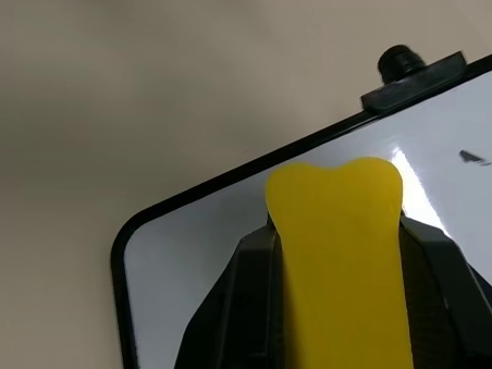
estimated depth of the small black knob at column 398, row 63	13.3 centimetres.
the small black knob at column 398, row 63 width (real)	1.2 centimetres.
